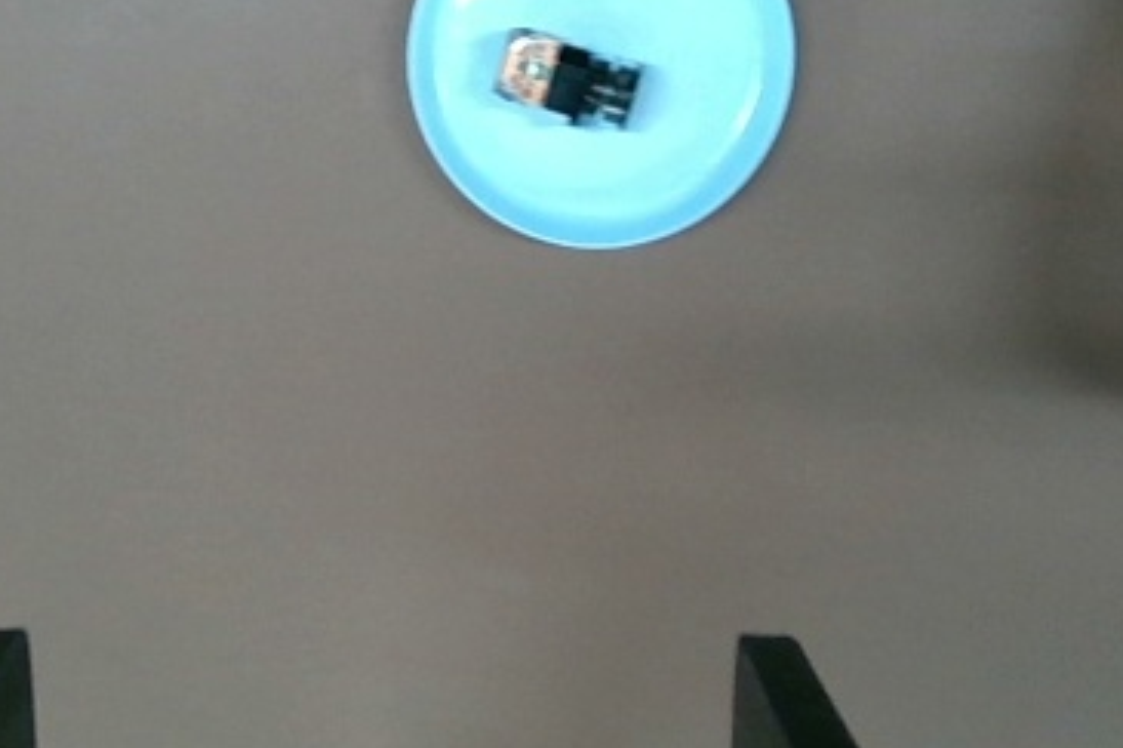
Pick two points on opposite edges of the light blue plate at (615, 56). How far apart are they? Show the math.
True size ≈ 18.9 cm
Endpoints: (407, 56), (795, 56)
Size in the image = 795 - 407 = 388 px
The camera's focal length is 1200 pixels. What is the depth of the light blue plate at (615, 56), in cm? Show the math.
Depth = focal length × true size / size in the image = 1200 × 18.9 / 388 = 58.5 cm
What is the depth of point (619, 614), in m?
0.653
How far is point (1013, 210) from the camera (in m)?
0.596
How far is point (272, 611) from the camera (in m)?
0.670
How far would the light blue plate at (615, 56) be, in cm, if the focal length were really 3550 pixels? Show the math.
Depth = focal length × true size / size in the image = 3550 × 18.9 / 388 = 172.9 cm
